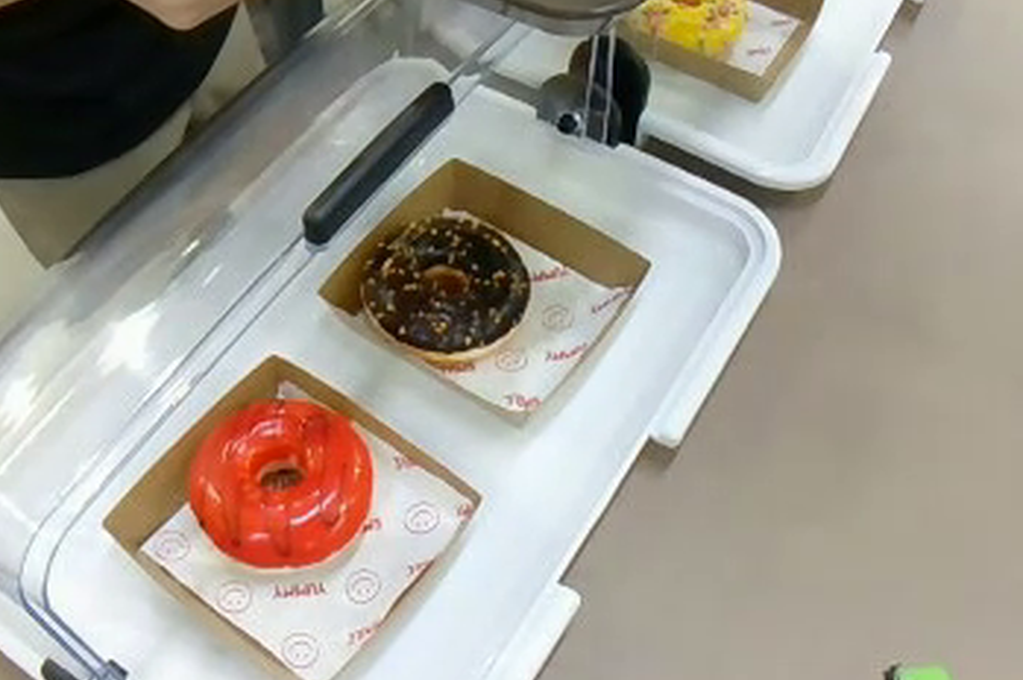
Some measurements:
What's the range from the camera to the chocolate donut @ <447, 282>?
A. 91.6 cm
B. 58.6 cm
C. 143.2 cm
B.

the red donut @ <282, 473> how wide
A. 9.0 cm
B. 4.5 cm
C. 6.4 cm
A.

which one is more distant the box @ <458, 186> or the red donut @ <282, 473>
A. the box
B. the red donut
A.

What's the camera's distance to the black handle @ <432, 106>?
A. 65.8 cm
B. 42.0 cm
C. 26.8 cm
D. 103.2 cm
B.

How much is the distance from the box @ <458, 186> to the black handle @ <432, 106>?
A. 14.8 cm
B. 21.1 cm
B.

